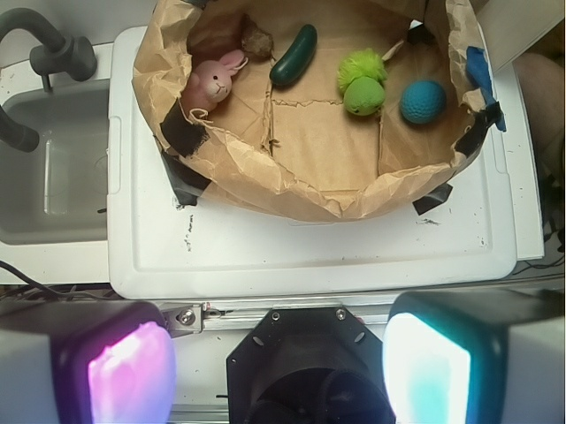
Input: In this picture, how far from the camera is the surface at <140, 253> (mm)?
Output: The depth is 304 mm.
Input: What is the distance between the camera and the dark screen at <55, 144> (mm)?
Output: I don't see a dark screen.
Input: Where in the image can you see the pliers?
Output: I can't see the pliers here.
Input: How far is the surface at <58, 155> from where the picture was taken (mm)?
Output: 370 mm, roughly.
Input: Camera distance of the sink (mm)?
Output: Looks like 369 mm.
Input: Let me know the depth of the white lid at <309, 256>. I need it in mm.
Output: I'd estimate 295 mm.
